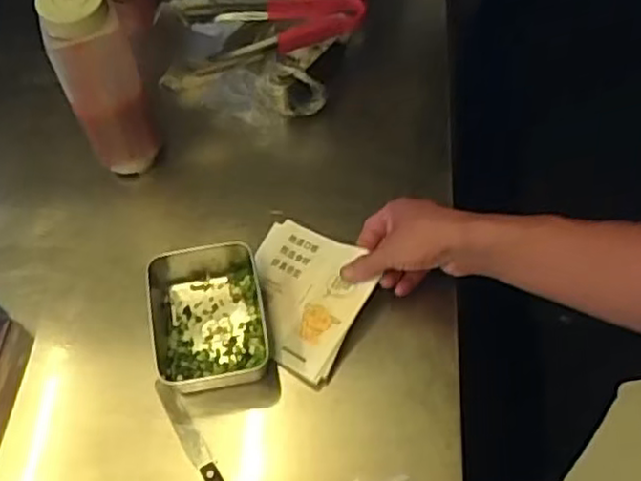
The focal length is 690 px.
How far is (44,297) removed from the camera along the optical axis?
0.701 metres

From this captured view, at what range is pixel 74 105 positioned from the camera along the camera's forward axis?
0.678 meters

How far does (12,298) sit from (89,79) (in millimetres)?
236

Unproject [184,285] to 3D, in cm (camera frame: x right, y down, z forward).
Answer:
(-14.2, 4.8, 71.1)

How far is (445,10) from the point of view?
1.055m

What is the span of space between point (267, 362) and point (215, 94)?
32.4 cm

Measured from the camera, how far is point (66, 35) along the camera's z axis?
61.8 centimetres

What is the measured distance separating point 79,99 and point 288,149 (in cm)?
25.0

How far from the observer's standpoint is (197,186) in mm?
819

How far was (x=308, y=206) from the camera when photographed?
0.816 meters

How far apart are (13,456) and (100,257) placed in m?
0.225

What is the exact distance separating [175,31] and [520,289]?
19.89 inches

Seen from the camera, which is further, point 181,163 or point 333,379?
point 181,163

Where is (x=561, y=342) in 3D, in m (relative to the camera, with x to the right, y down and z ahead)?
(0.202, 0.087, 0.590)

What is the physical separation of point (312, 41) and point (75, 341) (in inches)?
16.84

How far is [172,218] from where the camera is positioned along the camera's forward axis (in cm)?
77.6

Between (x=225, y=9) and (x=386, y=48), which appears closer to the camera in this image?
(x=225, y=9)

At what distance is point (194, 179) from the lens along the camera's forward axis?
2.724 ft

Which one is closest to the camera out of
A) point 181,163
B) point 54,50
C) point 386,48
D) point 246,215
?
point 54,50

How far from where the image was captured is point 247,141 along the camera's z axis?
82.4cm

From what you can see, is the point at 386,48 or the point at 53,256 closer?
the point at 53,256

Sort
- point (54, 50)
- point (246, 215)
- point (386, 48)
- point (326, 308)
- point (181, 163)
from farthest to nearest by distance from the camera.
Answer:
point (386, 48), point (181, 163), point (246, 215), point (326, 308), point (54, 50)

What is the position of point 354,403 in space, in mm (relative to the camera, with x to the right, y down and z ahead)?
(34, 159, 665)
